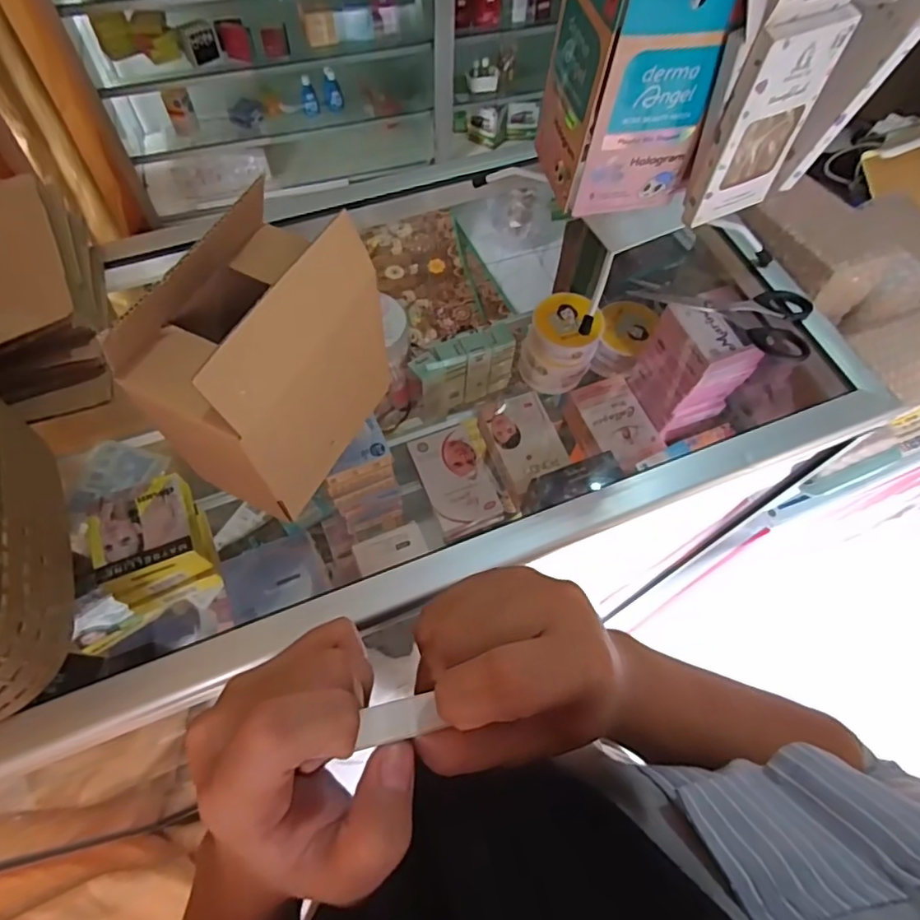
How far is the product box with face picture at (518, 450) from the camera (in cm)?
65.9
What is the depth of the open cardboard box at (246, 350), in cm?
34.8
